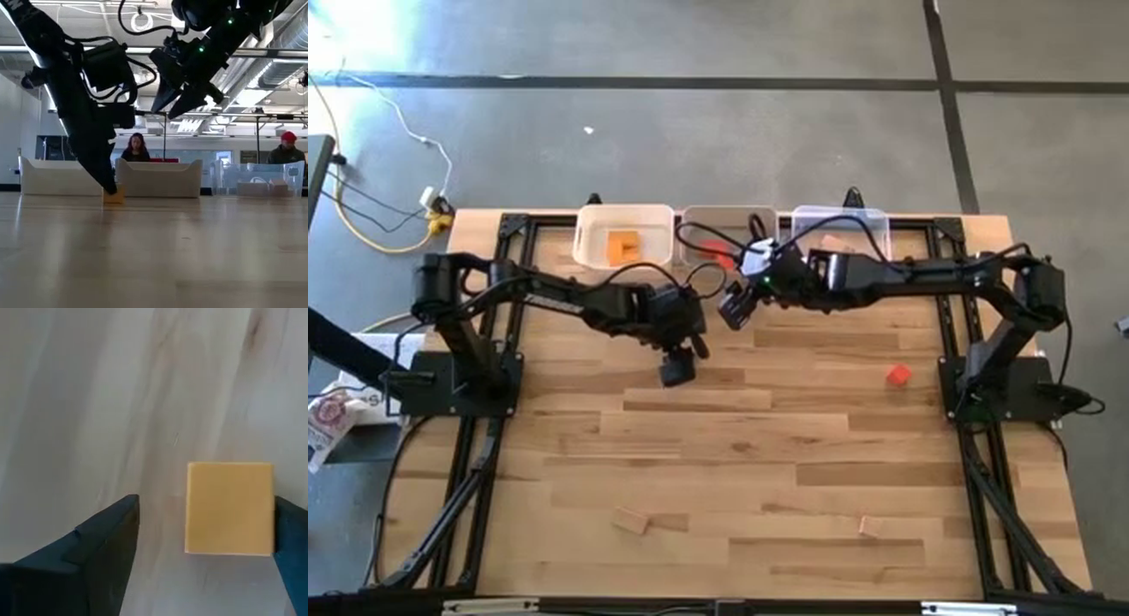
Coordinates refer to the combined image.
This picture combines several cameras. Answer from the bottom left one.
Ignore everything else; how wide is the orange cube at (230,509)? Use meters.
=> about 0.029 meters
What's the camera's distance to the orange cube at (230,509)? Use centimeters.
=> about 9.5 centimeters
